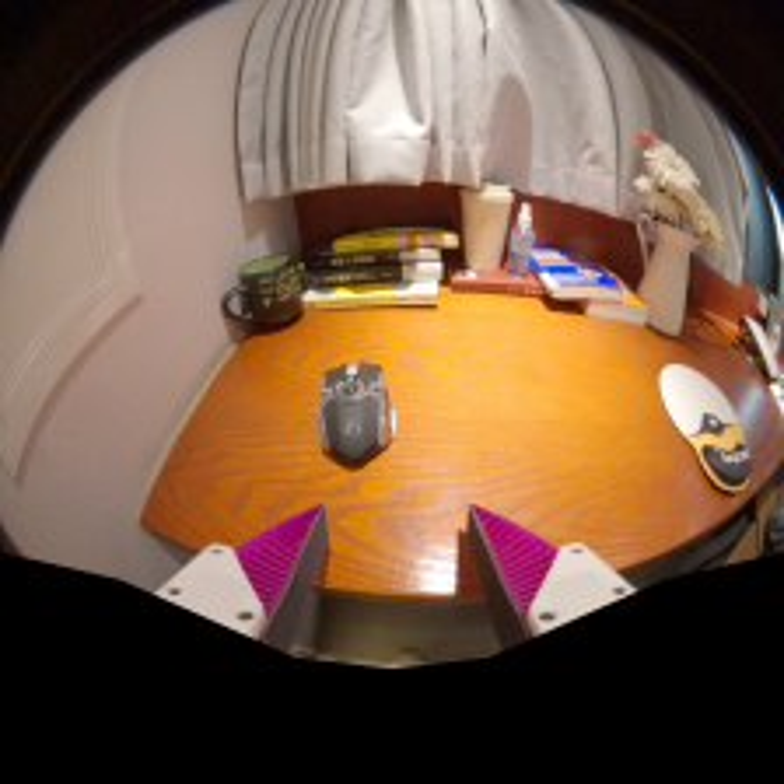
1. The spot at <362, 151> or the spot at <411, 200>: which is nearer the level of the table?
The spot at <411, 200>.
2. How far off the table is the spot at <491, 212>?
Approximately 13.7 cm.
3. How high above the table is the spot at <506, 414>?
Approximately 0.0 cm.
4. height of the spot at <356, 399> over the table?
Approximately 3.6 cm.
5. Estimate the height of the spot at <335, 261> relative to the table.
Approximately 6.3 cm.
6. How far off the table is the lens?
Approximately 22.2 cm.
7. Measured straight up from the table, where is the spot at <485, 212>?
Approximately 13.6 cm.
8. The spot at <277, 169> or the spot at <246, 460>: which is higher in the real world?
The spot at <277, 169>.
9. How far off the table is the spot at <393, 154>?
Approximately 23.4 cm.
